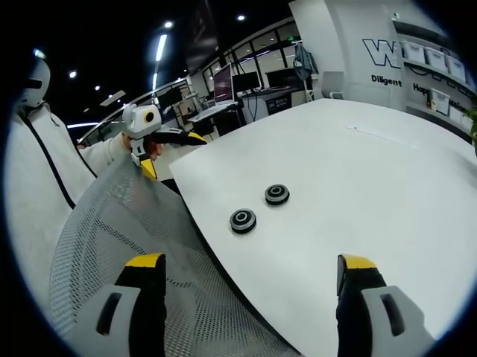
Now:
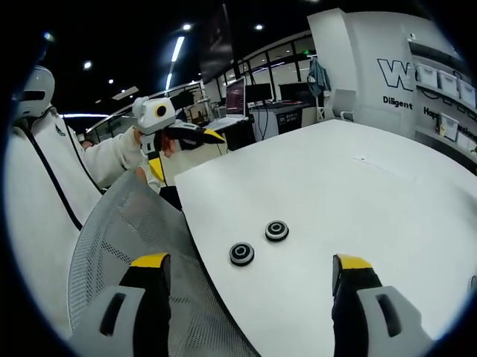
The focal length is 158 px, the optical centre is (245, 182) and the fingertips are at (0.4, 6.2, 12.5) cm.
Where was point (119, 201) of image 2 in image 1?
[112, 184]
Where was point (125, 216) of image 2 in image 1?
[119, 198]
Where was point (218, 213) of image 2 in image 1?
[215, 188]
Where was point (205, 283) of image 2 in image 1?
[209, 266]
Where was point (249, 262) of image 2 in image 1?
[251, 228]
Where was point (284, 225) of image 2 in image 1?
[284, 188]
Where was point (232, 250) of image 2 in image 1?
[232, 217]
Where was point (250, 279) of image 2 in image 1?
[253, 247]
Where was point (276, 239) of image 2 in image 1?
[276, 202]
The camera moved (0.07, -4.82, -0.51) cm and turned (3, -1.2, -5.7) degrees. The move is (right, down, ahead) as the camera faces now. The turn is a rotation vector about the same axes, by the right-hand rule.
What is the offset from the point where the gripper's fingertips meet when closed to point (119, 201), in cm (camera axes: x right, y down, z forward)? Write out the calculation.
Match in image 1: (112, 184)
Lens distortion: too large to triangulate
Depth ≈ 22.7 cm
Right of the camera ≈ -23.8 cm
Down from the camera ≈ 3.5 cm
From the fingertips = (right, down, depth) − fingertips = (-23.8, 3.5, 22.7) − (0.4, 6.2, 12.5) = (-24.2, -2.7, 10.2) cm
Between the fingers? no
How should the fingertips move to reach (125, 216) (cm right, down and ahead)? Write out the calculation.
Match in image 1: (119, 198)
Lens distortion: too large to triangulate
Depth ≈ 22.5 cm
Right of the camera ≈ -22.1 cm
Down from the camera ≈ 6.2 cm
From the fingertips = (right, down, depth) − fingertips = (-22.1, 6.2, 22.5) − (0.4, 6.2, 12.5) = (-22.5, 0.0, 10.0) cm
Between the fingers? no
